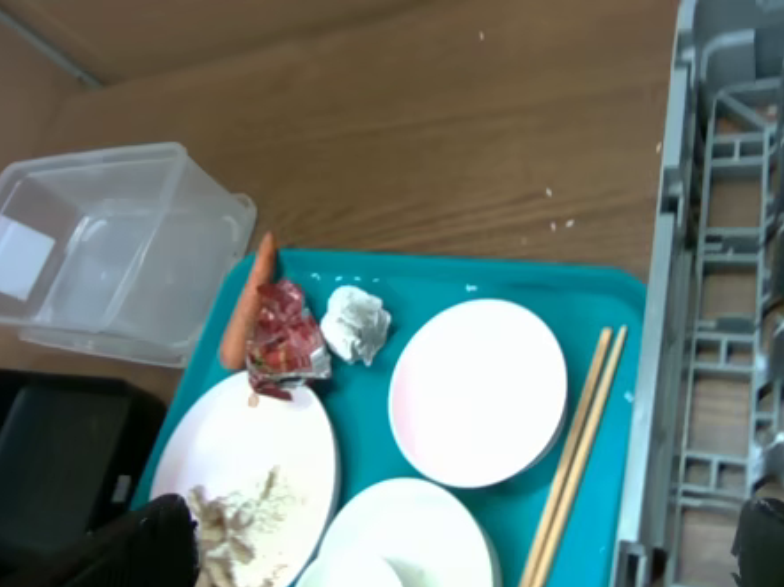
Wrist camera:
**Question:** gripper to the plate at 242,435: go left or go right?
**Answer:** Left.

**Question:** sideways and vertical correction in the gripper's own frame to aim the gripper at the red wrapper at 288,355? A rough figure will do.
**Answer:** Left 15 cm / down 15 cm.

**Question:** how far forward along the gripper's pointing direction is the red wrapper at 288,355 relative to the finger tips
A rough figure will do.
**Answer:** 34 cm.

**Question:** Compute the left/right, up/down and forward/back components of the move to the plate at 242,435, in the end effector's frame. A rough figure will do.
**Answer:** Left 19 cm / down 22 cm / forward 33 cm.

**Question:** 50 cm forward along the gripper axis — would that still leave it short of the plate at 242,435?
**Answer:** No.

